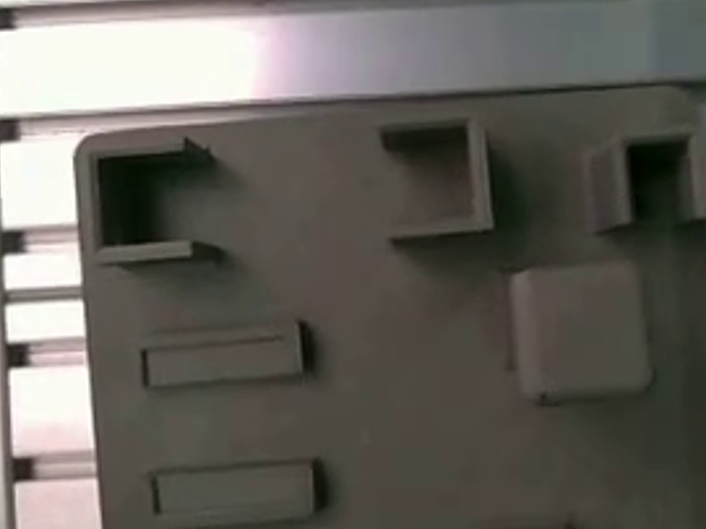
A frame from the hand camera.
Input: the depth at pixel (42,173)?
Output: about 37.2 centimeters
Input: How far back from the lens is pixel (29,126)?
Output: about 37.4 centimeters
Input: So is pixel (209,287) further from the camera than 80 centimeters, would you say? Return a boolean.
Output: false
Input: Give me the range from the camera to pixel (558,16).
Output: about 36.1 centimeters
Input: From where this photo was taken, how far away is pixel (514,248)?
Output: about 35.5 centimeters
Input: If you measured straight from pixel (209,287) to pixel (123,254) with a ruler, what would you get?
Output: about 4.4 centimeters
